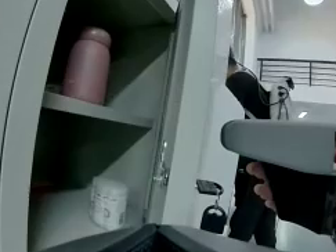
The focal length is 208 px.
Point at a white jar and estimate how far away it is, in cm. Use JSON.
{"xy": [108, 201], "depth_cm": 34.8}
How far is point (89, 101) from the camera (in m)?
0.337
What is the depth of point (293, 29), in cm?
541.3
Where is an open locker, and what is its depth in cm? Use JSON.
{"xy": [108, 136], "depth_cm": 49.2}
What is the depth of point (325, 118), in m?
5.070
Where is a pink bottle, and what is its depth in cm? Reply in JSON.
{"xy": [85, 65], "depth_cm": 33.2}
